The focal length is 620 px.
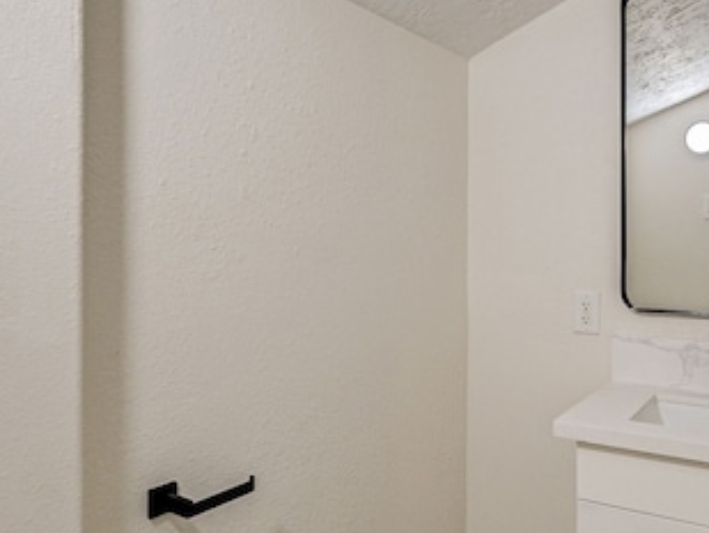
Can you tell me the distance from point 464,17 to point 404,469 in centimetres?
131

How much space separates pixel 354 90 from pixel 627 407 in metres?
1.05

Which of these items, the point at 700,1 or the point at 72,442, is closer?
the point at 72,442

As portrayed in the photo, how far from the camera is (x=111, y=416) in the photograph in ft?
3.81

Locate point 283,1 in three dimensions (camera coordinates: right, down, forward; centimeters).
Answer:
(-14, -58, 145)

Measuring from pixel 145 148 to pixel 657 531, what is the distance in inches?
50.0

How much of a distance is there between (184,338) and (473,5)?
3.90 feet

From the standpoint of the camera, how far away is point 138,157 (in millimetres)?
1204

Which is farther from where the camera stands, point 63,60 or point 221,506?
point 221,506

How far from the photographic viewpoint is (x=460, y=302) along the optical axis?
200cm

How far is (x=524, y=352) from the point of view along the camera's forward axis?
1.89 m

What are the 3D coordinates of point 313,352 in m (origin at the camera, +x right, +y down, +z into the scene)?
(-0.08, 0.21, 1.51)

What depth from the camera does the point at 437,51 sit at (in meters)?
1.88

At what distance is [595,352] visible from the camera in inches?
68.6

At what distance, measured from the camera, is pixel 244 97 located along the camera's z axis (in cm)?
137

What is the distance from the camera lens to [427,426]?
187 cm

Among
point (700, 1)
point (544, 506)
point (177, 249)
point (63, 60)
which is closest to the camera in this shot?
point (63, 60)

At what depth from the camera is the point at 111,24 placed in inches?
46.4

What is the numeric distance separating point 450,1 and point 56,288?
1229 millimetres

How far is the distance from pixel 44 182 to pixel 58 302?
17 centimetres

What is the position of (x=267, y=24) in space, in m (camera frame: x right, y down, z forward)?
(-0.17, -0.51, 1.42)

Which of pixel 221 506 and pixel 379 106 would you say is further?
pixel 379 106

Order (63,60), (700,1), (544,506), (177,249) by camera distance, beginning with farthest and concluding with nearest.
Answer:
(544,506)
(700,1)
(177,249)
(63,60)
